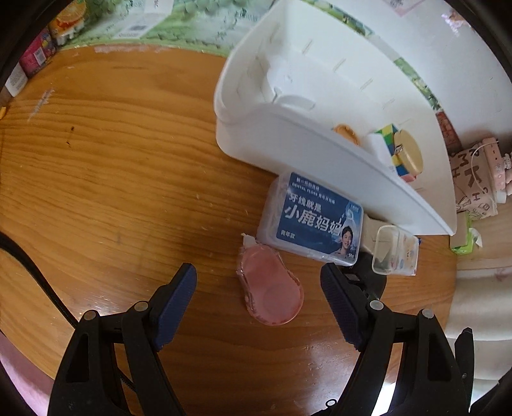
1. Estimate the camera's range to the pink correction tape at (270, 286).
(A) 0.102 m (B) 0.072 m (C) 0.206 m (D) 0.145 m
(D) 0.145 m
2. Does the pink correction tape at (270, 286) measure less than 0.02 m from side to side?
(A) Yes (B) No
(B) No
